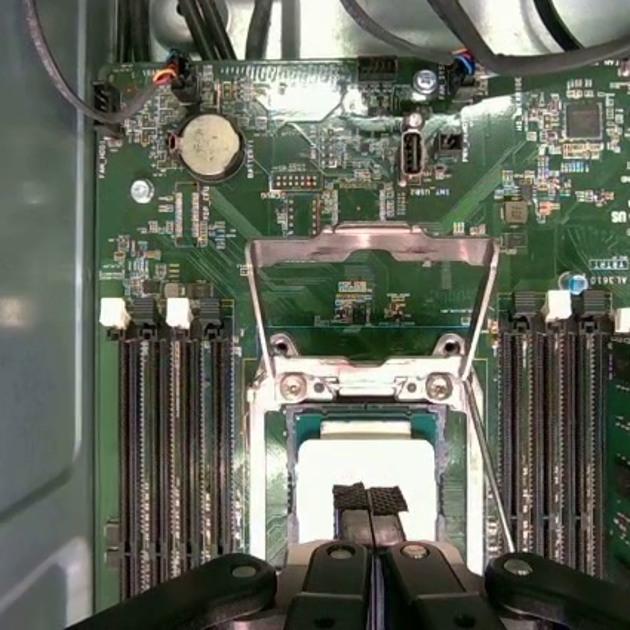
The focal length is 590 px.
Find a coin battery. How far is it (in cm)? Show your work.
Location: (212, 146)
Endpoints: (209, 114), (209, 181)
Apparent span = 181 - 114 = 67 px
Actual span ≈ 2.2 cm
Distance = focal length · actual span / apparent span = 590 · 2.2 / 67 = 19.4 cm
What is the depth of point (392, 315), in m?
0.193
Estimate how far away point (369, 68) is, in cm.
19.1
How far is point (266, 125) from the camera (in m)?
0.196
